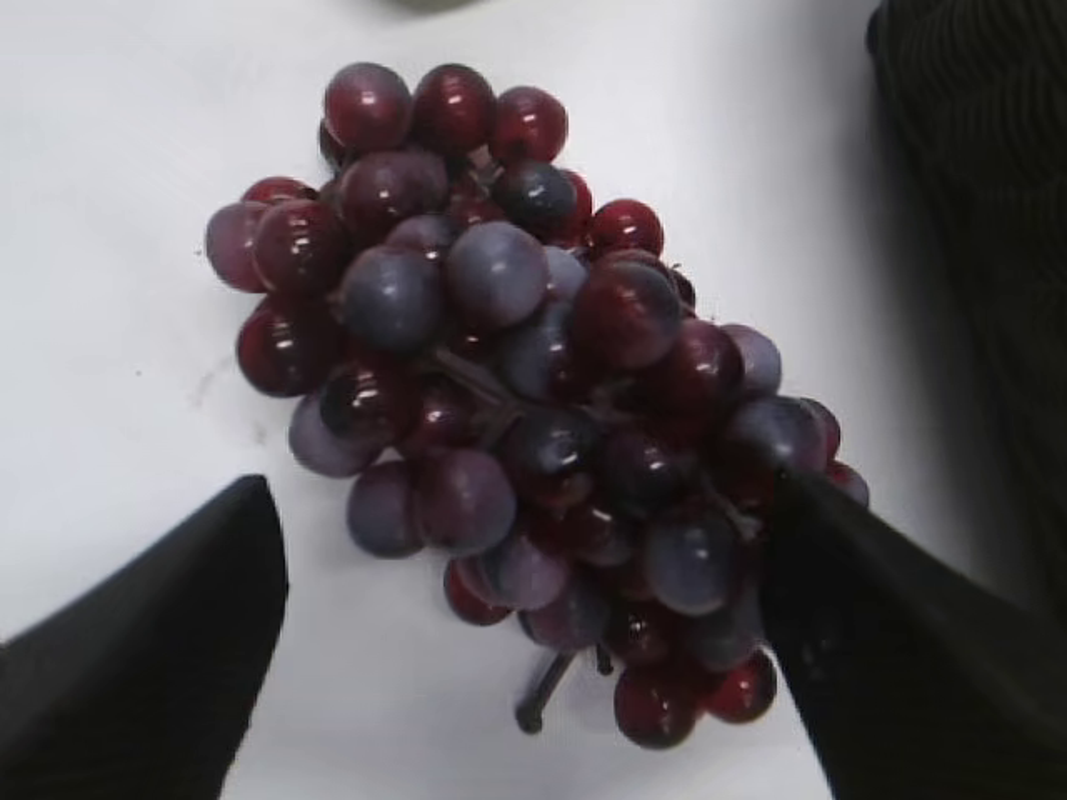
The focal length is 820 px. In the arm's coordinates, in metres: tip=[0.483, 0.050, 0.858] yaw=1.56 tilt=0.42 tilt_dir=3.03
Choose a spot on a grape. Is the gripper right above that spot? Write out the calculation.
Grape: pixel (519, 400)
Where the gripper would land: (521, 512)
Gap right in the picture: about 0.000 m
Gap up in the picture: about 0.020 m
Picture right, in the arm's axes = (cos(yaw), sin(yaw)) = (cos(1.56), sin(1.56)) = (0.011, 1.000)
Picture up, in the arm's axes = (-sin(yaw), cos(yaw)) = (-1.000, 0.011)
Move = gap right * picture right + gap up * picture up = 0.000 * (0.011, 1.000) + 0.020 * (-1.000, 0.011) = (-0.020, 0.000) m
New position = tip + move = (0.483, 0.050) + (-0.020, 0.000) = (0.463, 0.050) m
Length of the move = sqrt((-0.020)^2 + 0.000^2) = 0.02000 m
Lined up (within 0.02 m)? 0.02000 >= 0.02, so no
